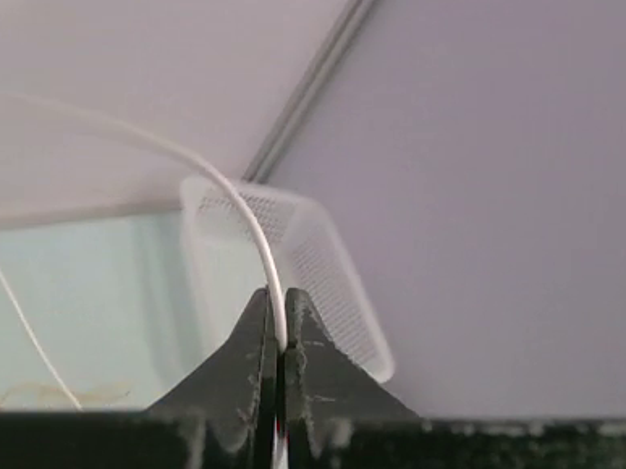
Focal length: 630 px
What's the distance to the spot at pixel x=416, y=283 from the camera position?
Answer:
0.939 m.
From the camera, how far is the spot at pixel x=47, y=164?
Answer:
0.813 m.
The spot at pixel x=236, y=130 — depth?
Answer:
1.004 m.
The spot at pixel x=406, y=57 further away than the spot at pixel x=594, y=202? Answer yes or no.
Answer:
Yes.
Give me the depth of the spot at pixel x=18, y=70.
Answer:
0.679 m.
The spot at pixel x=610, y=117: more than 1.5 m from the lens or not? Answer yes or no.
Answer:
No.
